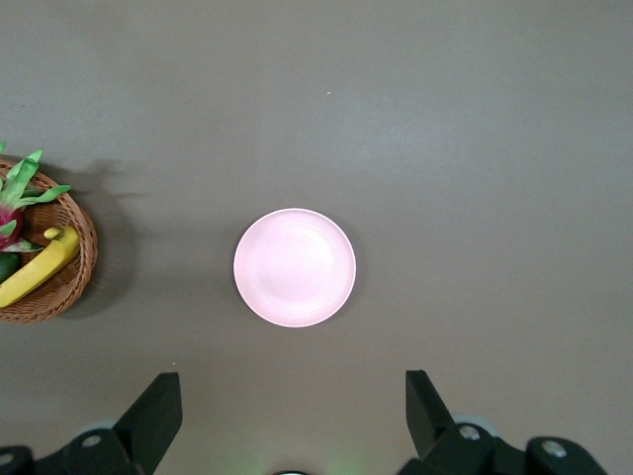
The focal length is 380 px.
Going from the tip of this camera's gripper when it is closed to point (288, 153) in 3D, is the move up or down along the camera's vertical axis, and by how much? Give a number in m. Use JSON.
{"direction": "up", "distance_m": 0.197}

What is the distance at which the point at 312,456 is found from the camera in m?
0.70

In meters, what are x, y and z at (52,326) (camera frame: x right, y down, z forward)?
(-0.466, 0.152, 0.664)

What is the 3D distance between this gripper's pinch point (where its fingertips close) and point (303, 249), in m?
0.47

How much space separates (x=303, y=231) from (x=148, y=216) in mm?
257

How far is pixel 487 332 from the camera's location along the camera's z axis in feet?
2.17

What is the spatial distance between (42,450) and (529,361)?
0.90m

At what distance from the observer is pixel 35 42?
1.939 ft

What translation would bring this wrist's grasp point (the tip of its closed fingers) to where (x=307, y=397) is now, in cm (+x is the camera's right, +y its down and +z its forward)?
(-1.0, 22.3, 51.8)

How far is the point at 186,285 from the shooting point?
65.0 cm

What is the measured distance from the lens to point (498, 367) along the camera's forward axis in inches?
26.43

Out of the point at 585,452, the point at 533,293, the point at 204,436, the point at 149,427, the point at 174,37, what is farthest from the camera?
the point at 204,436

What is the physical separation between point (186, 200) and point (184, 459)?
478mm

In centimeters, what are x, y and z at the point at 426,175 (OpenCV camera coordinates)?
(17.5, -10.3, 62.0)

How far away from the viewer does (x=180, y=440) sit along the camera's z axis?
0.70 meters

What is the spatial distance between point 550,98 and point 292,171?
426mm

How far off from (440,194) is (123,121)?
526 mm

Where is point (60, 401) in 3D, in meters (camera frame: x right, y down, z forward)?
(-0.466, 0.293, 0.685)

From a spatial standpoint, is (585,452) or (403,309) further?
(403,309)

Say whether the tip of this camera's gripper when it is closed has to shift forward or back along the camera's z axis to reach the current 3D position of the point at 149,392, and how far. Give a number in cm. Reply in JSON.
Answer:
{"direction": "back", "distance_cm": 3.3}

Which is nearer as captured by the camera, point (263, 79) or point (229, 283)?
point (263, 79)

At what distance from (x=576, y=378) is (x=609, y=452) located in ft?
0.53

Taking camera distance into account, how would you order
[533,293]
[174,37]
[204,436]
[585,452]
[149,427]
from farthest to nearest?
[204,436]
[533,293]
[174,37]
[149,427]
[585,452]

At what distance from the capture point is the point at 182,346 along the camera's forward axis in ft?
2.19

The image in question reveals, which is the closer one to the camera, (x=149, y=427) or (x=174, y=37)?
(x=149, y=427)

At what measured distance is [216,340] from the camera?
26.18 inches

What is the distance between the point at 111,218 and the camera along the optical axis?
0.63 m
